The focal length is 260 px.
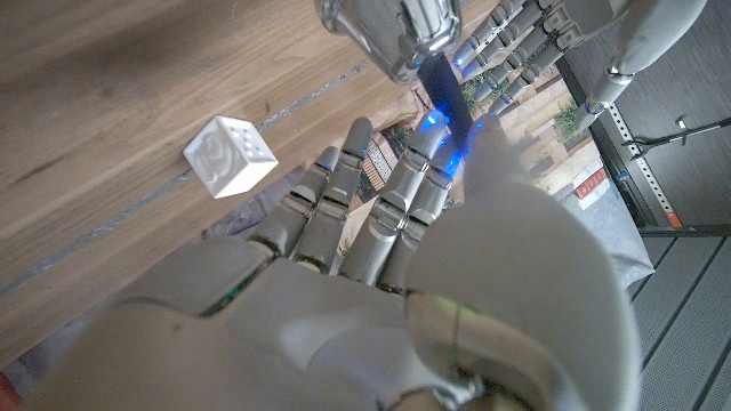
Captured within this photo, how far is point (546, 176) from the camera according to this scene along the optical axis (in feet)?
2.362

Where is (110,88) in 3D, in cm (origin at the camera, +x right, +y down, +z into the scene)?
(-15.3, -6.8, 15.0)

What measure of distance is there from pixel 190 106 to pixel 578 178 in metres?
0.932

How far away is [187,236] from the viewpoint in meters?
0.479

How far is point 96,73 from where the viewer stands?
13.9cm

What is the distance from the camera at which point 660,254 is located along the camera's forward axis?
1561mm

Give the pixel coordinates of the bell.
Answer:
[388,33]

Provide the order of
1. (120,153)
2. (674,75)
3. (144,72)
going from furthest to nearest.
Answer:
(674,75) → (120,153) → (144,72)

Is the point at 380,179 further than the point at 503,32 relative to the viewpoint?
Yes

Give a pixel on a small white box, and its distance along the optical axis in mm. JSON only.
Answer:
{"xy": [229, 154], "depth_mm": 239}

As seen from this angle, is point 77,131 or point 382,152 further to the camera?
point 382,152

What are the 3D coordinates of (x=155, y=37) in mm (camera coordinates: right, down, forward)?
(-120, -92, 143)

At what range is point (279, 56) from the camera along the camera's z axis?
0.223 m

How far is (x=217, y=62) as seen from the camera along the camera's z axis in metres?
0.185

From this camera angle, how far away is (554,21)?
9.61 inches

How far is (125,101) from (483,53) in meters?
0.329

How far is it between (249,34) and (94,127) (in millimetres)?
115

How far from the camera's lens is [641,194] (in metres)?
1.604

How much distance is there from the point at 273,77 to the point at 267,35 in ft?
0.162
